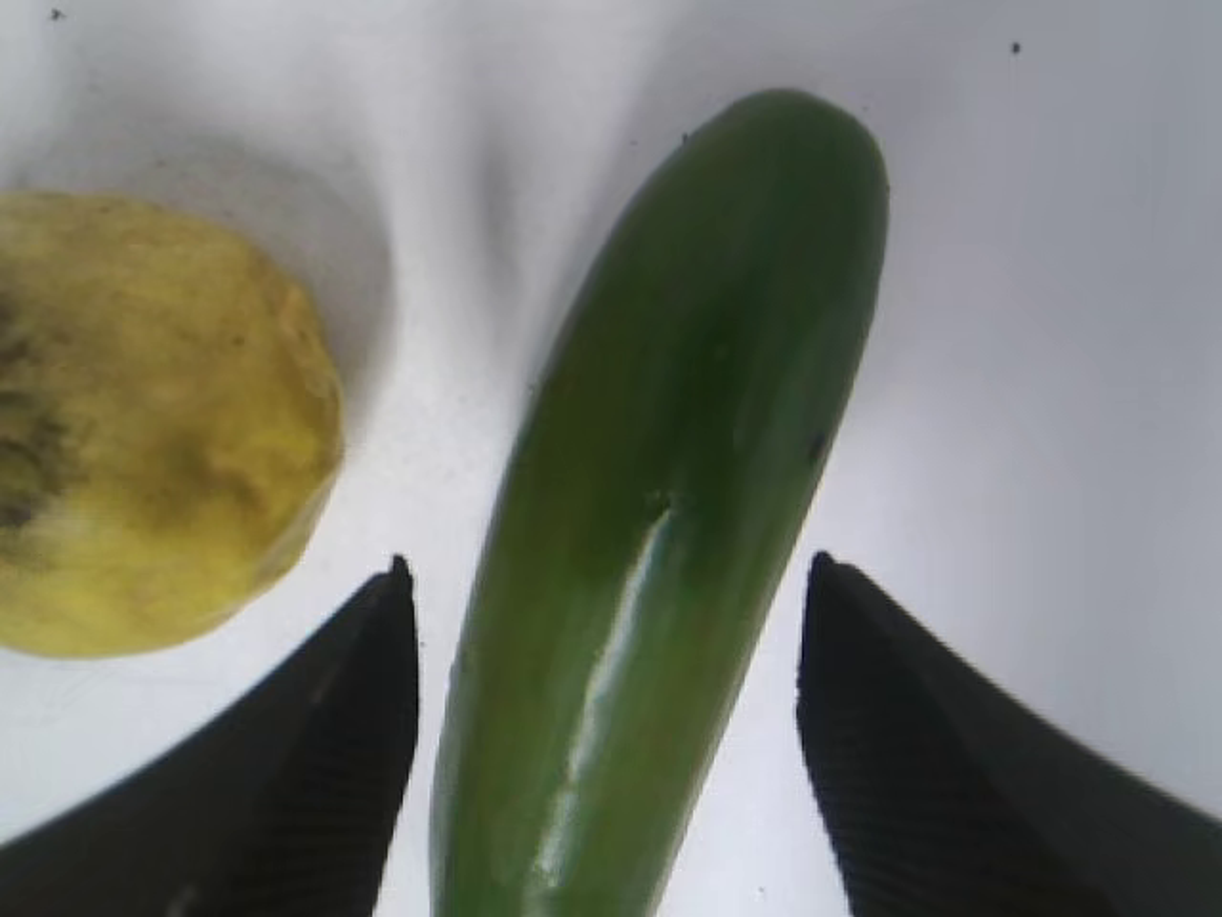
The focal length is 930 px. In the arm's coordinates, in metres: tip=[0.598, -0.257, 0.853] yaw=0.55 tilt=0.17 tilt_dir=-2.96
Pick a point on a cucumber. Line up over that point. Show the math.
Cucumber: at (676, 434)
Where the gripper would land: (621, 561)
Error right in the picture ≈ 0.007 m
Error up in the picture ≈ 0.018 m
Picture right, in the arm's axes = (cos(yaw), sin(yaw)) = (cos(0.55), sin(0.55)) = (0.853, 0.523)
Picture up, in the arm's axes = (-sin(yaw), cos(yaw)) = (-0.523, 0.853)
Move = error right × picture right + error up × picture up = 0.007 × (0.853, 0.523) + 0.018 × (-0.523, 0.853) = (-0.003, 0.019) m
Goal = tip + move = (0.598, -0.257) + (-0.003, 0.019) = (0.595, -0.238) m
Length of the move = √((-0.003)² + 0.019²) = 0.019 m
Lined up before the move (within 0.02 m)? 0.019 < 0.02, so yes
